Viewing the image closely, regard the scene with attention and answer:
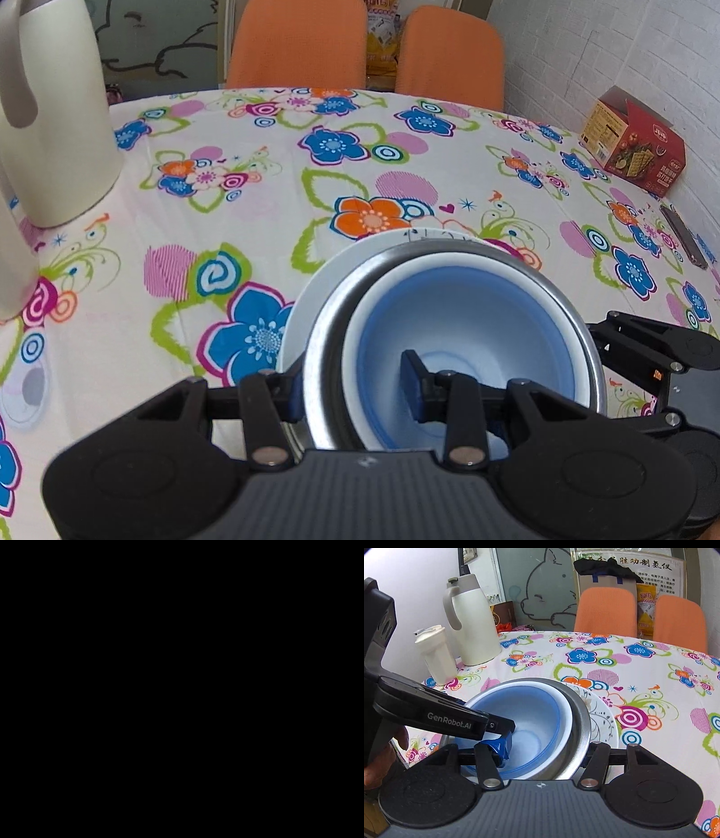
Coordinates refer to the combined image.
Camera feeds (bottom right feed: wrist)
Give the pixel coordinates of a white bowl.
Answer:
[568, 713]

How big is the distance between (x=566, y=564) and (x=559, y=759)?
156.3 cm

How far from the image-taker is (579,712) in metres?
0.121

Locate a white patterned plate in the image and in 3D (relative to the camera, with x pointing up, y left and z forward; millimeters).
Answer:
(604,718), at (-26, -67, 170)

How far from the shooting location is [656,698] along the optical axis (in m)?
0.237

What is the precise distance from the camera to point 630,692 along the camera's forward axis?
0.858ft

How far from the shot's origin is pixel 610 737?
5.89 inches

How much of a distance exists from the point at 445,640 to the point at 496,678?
16.7 centimetres

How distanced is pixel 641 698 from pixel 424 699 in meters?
0.287

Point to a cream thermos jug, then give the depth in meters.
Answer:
[473,621], 0.375 meters

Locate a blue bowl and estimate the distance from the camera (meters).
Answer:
(533, 709), 0.161 meters

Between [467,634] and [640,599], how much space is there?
119.5 cm

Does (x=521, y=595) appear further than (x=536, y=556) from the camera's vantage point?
Yes

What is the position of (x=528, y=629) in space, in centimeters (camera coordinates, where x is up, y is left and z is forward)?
(61.6, 13.6, 152.0)

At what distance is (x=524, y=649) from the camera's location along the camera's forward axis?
47.7cm

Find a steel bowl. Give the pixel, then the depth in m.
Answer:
[581,722], 0.114 m

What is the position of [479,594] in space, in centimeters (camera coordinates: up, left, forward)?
(26.4, 16.6, 36.2)

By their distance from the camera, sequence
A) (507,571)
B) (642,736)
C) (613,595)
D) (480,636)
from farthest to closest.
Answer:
(507,571), (613,595), (480,636), (642,736)

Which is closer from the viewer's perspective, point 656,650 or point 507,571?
point 656,650

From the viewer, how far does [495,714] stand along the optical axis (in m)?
0.167

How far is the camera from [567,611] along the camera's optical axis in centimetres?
142.0

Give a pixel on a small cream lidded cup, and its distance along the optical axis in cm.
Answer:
(437, 655), 33.5 cm

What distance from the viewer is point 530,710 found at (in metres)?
0.164
